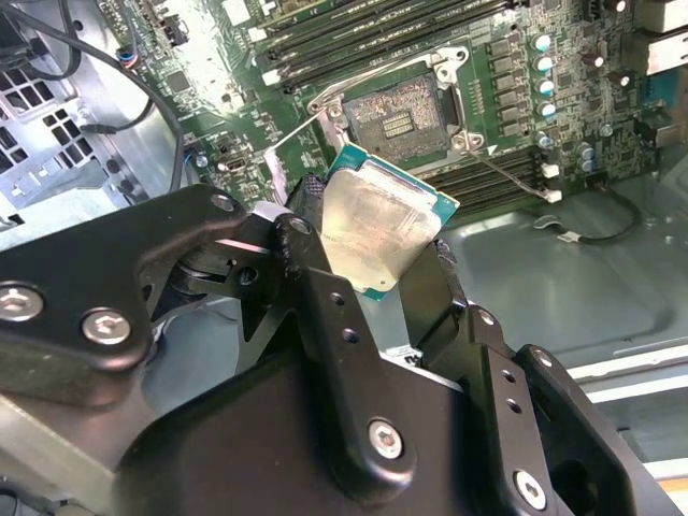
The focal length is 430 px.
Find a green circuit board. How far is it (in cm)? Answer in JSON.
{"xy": [240, 67], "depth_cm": 25.9}
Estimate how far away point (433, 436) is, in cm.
7.6
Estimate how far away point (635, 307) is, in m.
0.220
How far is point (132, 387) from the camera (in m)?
0.063
